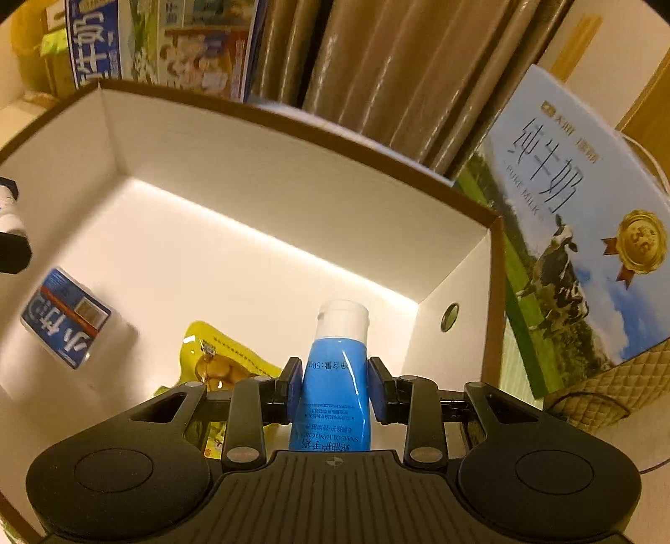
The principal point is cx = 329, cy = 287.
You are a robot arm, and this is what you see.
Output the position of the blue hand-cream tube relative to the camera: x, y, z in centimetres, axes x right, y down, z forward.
0.0, 4.8, 11.5
